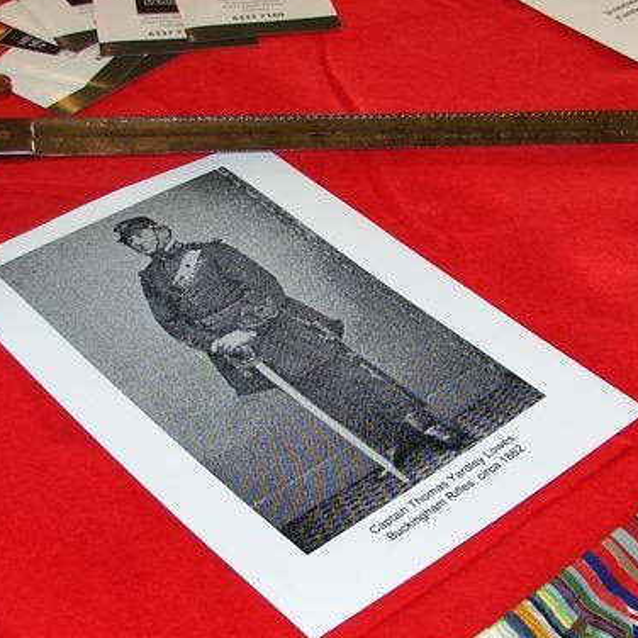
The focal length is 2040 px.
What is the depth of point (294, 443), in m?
1.009
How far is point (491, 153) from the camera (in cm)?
119.4
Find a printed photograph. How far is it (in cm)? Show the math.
Location: (267, 352)
Edge pixels: (43, 245), (470, 448)
Apparent size = sqrt((470 - 43)^2 + (448 - 245)^2) = 473 px
Physical size: about 24.4 cm
Distance = focal length * physical size / apparent size = 2040 * 24.4 / 473 = 105.2 cm
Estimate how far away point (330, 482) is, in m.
0.994
